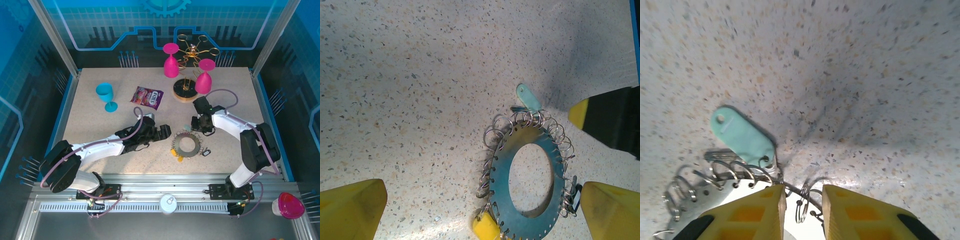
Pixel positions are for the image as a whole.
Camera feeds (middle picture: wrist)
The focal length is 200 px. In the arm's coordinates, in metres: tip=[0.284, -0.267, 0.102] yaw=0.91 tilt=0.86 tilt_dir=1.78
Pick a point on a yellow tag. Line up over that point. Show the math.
Yellow tag: pixel (486, 227)
Spot straight below the gripper: (419, 172)
Offset right in the picture ~ 0.068 m
Offset up in the picture ~ -0.058 m
Picture right, in the arm's axes = (cos(yaw), sin(yaw)) = (cos(0.91), sin(0.91)) = (0.614, 0.790)
Picture up, in the arm's axes = (-sin(yaw), cos(yaw)) = (-0.790, 0.614)
Move = offset right * picture right + offset up * picture up = 0.068 * (0.614, 0.790) + (-0.058) * (-0.790, 0.614) = (0.088, 0.018) m
Goal = tip + move = (0.284, -0.267) + (0.088, 0.018) = (0.372, -0.249) m
Length of the move = sqrt(0.088**2 + 0.018**2) = 0.090 m
Lined up before the move (within 0.02 m)? 0.090 >= 0.02, so no
